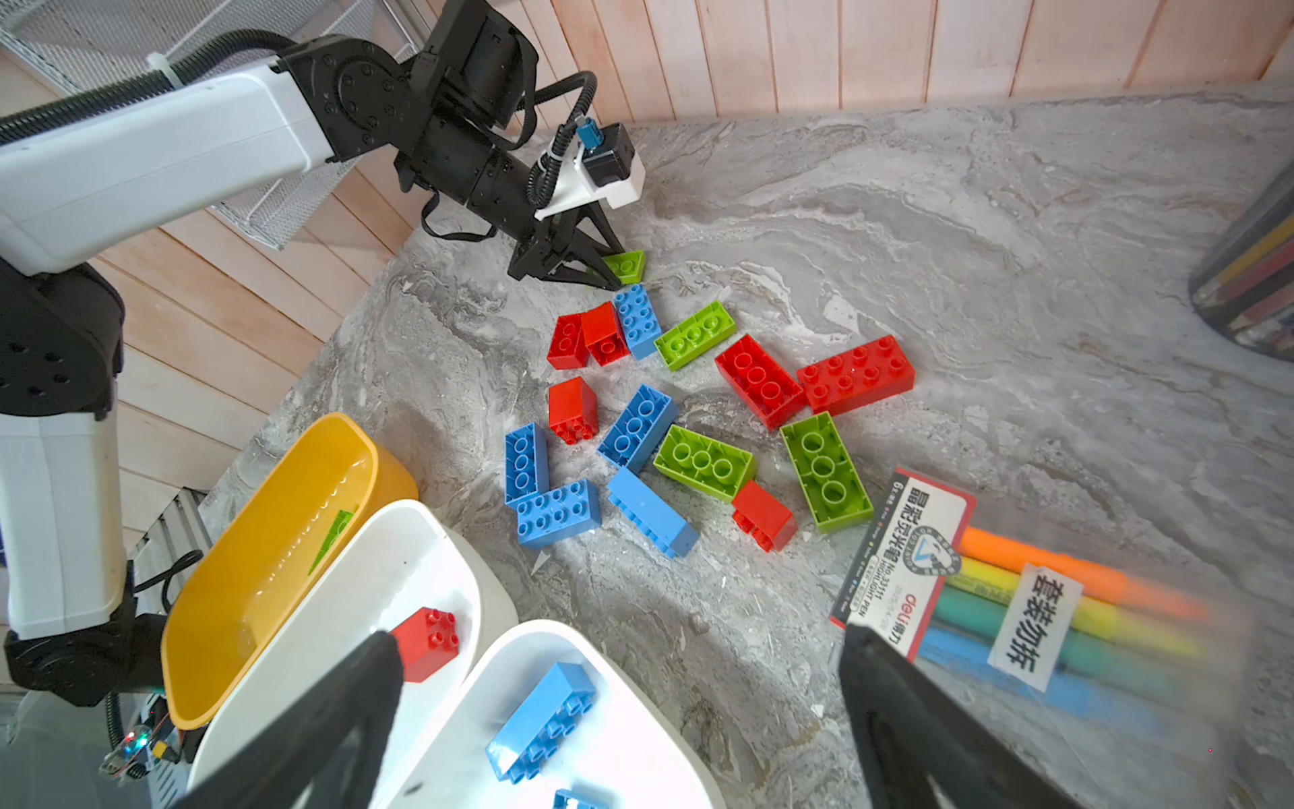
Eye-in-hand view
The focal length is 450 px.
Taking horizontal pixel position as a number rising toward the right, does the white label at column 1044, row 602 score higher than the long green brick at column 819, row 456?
yes
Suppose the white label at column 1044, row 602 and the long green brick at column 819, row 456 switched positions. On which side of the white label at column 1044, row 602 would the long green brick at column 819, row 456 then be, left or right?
right
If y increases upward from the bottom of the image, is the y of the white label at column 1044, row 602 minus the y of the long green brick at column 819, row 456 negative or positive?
negative
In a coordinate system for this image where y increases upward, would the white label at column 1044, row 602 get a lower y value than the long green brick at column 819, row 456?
yes
